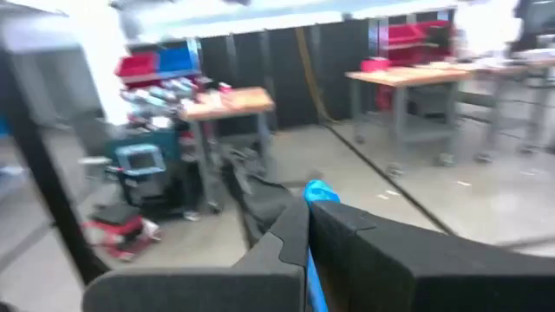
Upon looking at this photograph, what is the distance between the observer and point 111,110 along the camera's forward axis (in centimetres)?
524.7

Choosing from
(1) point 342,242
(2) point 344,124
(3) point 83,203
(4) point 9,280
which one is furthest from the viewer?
(2) point 344,124

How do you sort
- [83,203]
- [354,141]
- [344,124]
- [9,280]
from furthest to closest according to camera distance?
[344,124] → [354,141] → [83,203] → [9,280]

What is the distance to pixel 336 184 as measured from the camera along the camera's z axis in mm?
3070

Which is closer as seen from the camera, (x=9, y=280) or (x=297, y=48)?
(x=9, y=280)

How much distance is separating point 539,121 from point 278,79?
3.594 metres

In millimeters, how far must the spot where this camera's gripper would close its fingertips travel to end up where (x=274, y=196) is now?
306

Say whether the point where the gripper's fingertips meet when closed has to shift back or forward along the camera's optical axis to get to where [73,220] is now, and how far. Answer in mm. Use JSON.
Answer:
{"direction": "forward", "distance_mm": 442}

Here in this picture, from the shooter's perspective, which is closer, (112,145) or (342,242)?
(342,242)

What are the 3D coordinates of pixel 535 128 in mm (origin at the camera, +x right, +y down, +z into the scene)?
(3084, -346, 3331)

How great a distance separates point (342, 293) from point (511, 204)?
10.277ft

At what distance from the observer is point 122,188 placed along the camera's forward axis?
2454mm

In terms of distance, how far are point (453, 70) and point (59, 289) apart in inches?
160.52

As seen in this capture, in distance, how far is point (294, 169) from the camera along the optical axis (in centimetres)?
356.7

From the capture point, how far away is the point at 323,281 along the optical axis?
0.238 ft

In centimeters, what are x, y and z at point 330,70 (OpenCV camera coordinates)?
(91.3, -152.0, 489.4)

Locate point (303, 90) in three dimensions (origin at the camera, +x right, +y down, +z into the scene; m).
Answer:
(0.436, -1.193, 4.995)

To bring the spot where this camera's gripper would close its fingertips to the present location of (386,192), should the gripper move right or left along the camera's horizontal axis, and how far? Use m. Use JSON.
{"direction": "right", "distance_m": 1.064}

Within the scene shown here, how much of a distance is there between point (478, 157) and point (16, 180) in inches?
222.92

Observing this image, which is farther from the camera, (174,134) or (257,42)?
(257,42)

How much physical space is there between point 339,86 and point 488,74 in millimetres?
2379

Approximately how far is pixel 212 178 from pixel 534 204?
286.3 centimetres

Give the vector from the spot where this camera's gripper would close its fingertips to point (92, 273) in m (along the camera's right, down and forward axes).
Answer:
(-0.410, 0.230, 0.486)

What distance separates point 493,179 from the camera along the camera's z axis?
2.843 m

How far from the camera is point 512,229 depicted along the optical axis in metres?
2.116

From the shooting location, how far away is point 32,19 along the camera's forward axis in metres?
4.714

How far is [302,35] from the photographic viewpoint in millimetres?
4647
